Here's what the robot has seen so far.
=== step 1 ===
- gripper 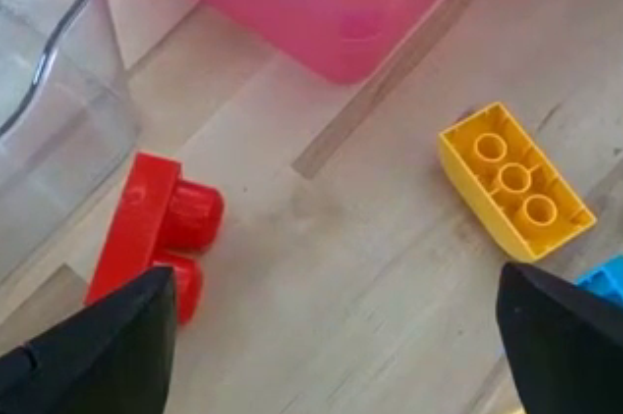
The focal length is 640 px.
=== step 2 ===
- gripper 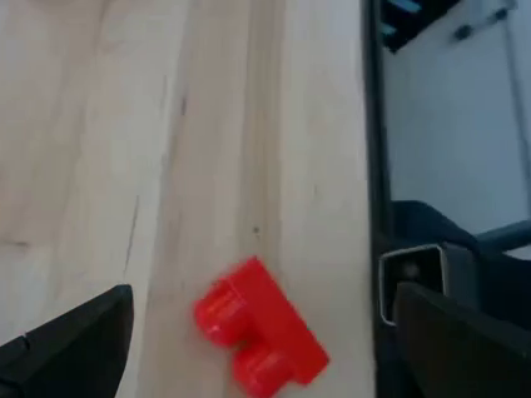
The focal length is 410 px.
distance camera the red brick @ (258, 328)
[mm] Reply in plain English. I'd estimate 186mm.
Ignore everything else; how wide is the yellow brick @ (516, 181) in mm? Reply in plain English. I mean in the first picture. Roughly 37mm.
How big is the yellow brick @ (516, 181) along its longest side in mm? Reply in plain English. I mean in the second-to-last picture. That's around 64mm.
